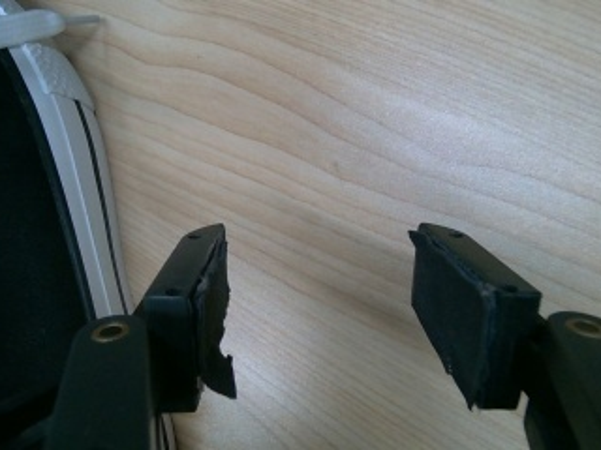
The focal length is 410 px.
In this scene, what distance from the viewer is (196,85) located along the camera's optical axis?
0.169 metres

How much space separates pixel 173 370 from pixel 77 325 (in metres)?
0.072

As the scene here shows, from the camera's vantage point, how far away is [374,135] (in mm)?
155

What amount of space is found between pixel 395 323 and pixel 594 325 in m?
0.080

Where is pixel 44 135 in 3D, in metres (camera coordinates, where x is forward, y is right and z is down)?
(0.141, -0.091, -0.032)

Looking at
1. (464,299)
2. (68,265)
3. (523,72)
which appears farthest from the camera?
(523,72)

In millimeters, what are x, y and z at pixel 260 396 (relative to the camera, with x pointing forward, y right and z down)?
(147, -15, 62)

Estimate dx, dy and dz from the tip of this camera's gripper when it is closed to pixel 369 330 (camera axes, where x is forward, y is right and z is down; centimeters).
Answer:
(3.3, 1.9, 3.1)

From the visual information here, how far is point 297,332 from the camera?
149mm

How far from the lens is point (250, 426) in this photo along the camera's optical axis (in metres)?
0.146

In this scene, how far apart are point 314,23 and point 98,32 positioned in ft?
0.322

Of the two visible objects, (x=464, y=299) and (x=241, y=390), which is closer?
(x=464, y=299)

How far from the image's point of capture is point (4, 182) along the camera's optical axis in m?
0.129

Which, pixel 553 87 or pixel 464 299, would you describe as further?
pixel 553 87

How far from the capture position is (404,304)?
0.145 m

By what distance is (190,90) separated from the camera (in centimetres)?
16.9

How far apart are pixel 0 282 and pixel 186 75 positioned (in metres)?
0.104

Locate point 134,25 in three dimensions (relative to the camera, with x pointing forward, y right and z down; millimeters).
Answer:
(178, -74, -89)

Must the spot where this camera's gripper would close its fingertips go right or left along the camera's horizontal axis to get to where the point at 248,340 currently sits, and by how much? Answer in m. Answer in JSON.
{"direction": "left", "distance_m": 0.024}

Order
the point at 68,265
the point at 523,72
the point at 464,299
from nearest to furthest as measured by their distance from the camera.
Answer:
the point at 464,299 → the point at 68,265 → the point at 523,72

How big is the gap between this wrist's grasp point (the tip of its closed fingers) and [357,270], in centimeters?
4.1

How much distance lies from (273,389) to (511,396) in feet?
0.302

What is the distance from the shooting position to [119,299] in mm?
147

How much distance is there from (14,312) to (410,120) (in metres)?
0.145

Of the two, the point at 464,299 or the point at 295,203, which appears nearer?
the point at 464,299

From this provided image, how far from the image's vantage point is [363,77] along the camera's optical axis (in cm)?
15.9

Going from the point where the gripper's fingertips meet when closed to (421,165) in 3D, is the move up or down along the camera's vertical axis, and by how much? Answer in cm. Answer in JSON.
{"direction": "up", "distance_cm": 2.8}
